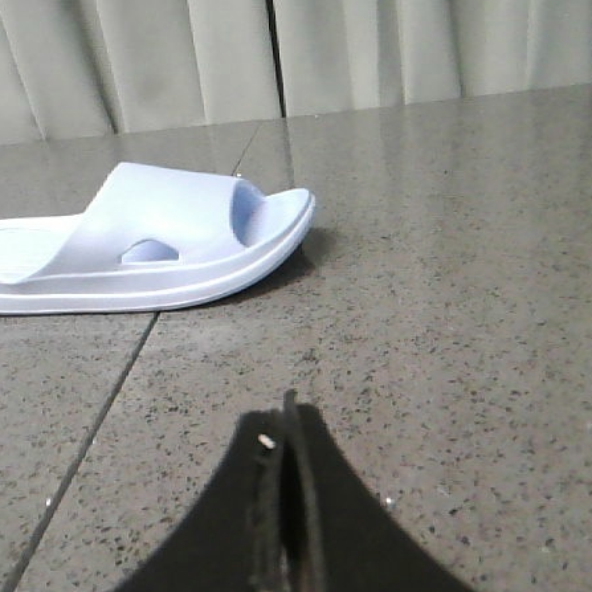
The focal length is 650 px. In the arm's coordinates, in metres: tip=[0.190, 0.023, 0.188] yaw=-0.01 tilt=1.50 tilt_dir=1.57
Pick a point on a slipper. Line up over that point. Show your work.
Slipper: pixel (164, 237)
Where the gripper would land: below the image
Gap right in the image ≈ -0.066 m
Gap up in the image ≈ 0.233 m
Image right, in the arm's axes = (cos(yaw), sin(yaw)) = (cos(-0.01), sin(-0.01)) = (1.000, -0.010)
Image up, in the arm's axes = (-sin(yaw), cos(yaw)) = (0.010, 1.000)
Move = gap right · image right + gap up · image up = -0.066 · (1.000, -0.010) + 0.233 · (0.010, 1.000) = (-0.064, 0.234) m
Target = tip + move = (0.190, 0.023) + (-0.064, 0.234) = (0.126, 0.257) m
Length of the move = √((-0.064)² + 0.234²) = 0.243 m
Lined up already (within 0.02 m)? 0.243 ≥ 0.02, so no
